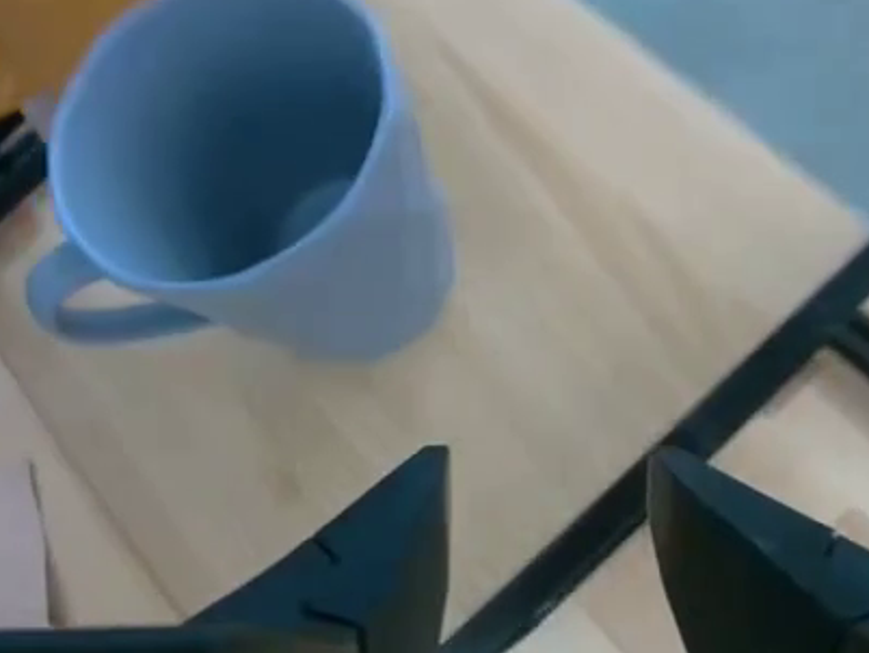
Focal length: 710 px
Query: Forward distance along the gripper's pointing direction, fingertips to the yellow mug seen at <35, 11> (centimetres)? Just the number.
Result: 18.1
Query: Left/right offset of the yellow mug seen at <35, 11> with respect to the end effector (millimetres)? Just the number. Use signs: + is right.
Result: -178
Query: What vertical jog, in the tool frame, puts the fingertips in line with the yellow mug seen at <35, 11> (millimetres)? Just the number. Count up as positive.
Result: 85
